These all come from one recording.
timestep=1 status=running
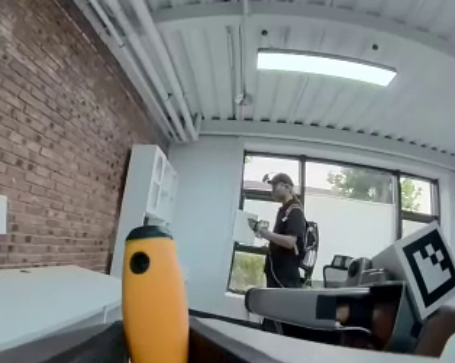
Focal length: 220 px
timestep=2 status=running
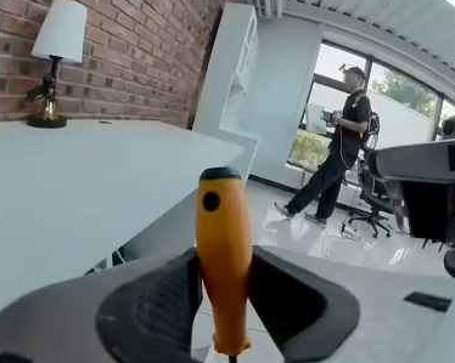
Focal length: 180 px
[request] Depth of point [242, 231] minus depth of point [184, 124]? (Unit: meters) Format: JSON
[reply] {"estimate_m": -1.51}
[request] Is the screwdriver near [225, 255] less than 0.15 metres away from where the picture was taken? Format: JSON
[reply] {"estimate": true}
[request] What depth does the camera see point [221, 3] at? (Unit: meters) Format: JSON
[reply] {"estimate_m": 1.28}
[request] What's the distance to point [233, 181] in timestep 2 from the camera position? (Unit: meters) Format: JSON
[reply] {"estimate_m": 0.09}
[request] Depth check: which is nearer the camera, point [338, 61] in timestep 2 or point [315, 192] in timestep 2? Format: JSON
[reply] {"estimate": "point [315, 192] in timestep 2"}
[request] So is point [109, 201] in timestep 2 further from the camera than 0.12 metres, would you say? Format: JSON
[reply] {"estimate": true}
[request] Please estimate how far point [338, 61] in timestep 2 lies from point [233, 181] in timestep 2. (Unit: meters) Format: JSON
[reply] {"estimate_m": 3.72}
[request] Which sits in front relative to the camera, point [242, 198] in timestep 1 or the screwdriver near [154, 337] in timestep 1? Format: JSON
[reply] {"estimate": "screwdriver near [154, 337] in timestep 1"}
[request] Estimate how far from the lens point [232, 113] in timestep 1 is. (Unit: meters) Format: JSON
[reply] {"estimate_m": 3.41}
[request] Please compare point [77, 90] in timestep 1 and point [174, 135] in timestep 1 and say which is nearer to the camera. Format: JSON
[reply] {"estimate": "point [77, 90] in timestep 1"}
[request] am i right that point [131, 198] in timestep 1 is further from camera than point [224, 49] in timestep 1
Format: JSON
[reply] {"estimate": false}
